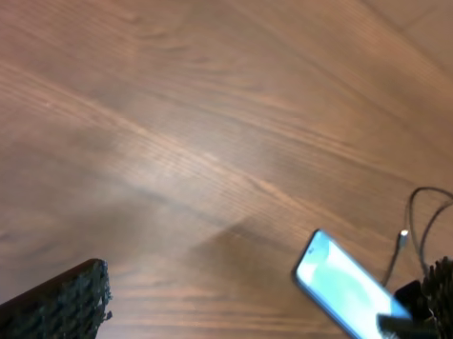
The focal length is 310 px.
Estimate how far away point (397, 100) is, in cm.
56.9
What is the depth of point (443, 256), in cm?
60.4
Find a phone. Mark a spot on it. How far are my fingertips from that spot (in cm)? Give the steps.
Where the fingertips would meet: at (258, 277), depth ≈ 9.5 cm
Phone: at (331, 277), depth ≈ 27.8 cm
Forward = object depth - fingertip depth = 27.8 - 9.5 = 18.3 cm
Right of the fingertips ≈ 6.4 cm
Down from the fingertips ≈ 6.5 cm
Total distance = √(forward² + right² + down²) = √(18.3² + 6.4² + 6.5²) = 20.4 cm
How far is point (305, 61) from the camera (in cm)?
48.5
